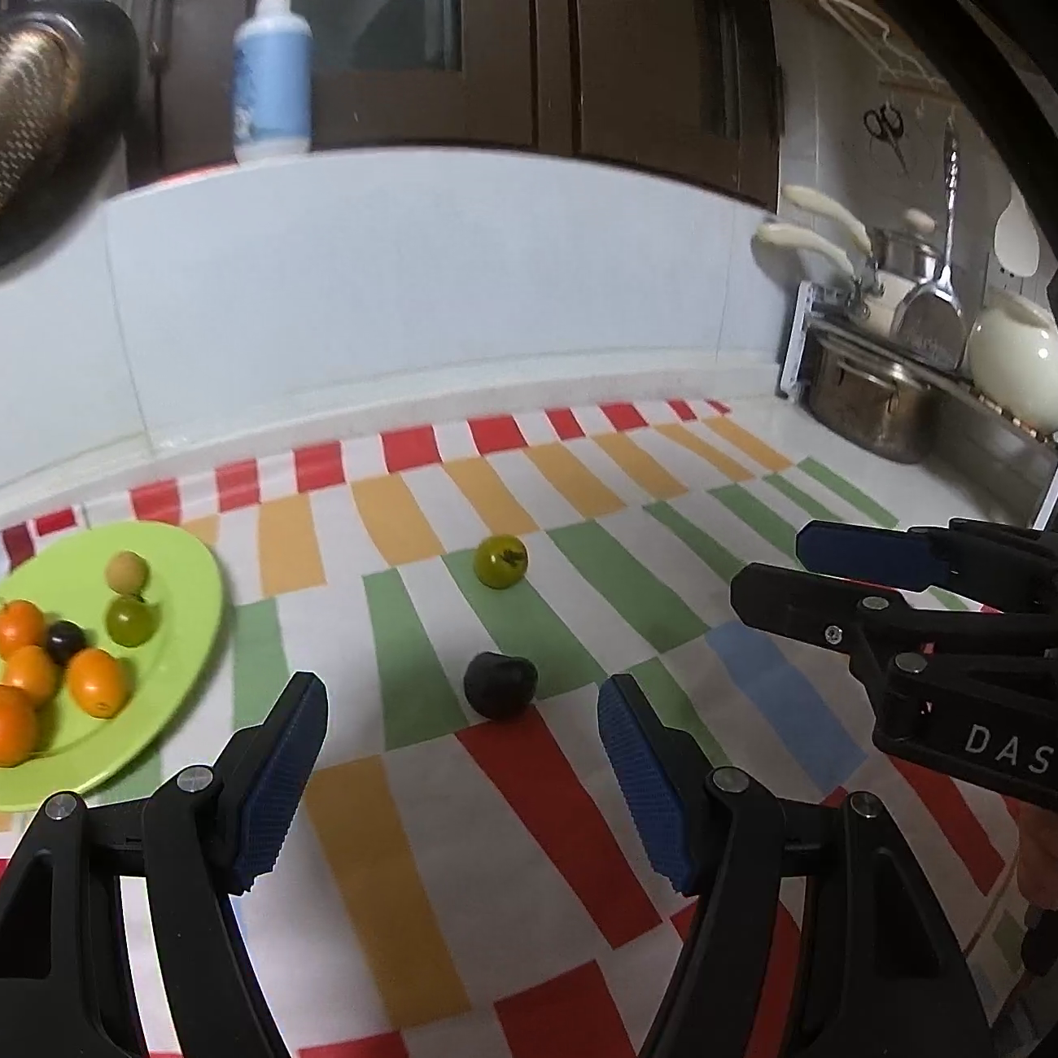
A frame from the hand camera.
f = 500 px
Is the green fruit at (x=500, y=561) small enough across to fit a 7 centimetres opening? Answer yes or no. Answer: yes
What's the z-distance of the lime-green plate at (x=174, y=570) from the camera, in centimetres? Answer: 26.5 centimetres
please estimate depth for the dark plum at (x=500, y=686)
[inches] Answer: 7.7 inches
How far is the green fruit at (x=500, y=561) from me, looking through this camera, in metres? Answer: 0.259 metres
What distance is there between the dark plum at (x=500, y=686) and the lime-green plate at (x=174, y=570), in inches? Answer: 8.1 inches
